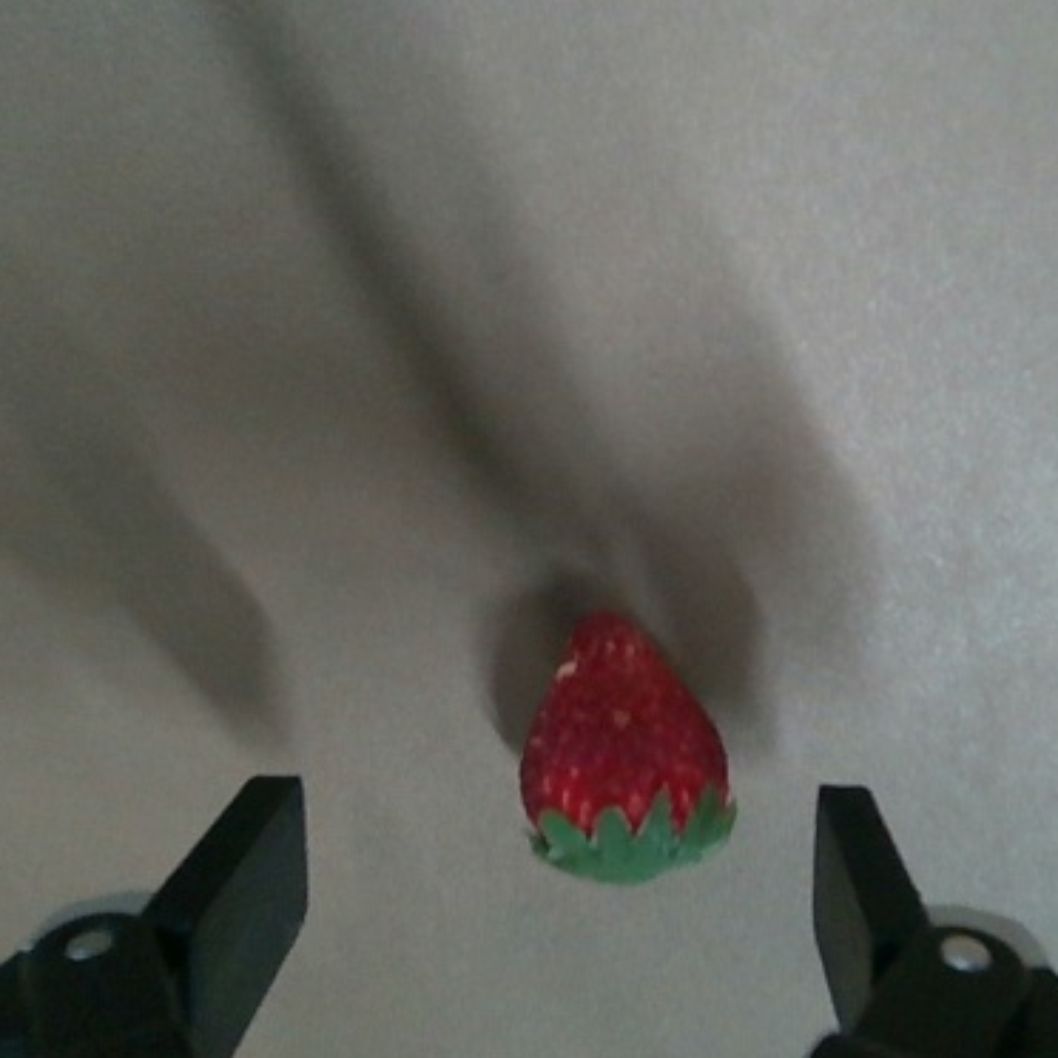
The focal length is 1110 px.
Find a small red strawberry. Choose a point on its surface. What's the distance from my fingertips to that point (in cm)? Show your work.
Where the fingertips would meet: pixel (559, 867), depth ~ 16.4 cm
Small red strawberry: pixel (624, 749), depth ~ 14.8 cm
Ahead = object depth - fingertip depth = 14.8 - 16.4 = -1.6 cm
Right of the fingertips ~ 1.0 cm
Down from the fingertips ~ -2.2 cm
Straight-line distance = sqrt(ahead**2 + right**2 + down**2) = sqrt((-1.6)**2 + 1.0**2 + (-2.2)**2) = 2.9 cm
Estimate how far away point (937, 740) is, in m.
0.173
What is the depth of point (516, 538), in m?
0.163
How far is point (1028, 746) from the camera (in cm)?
17.4
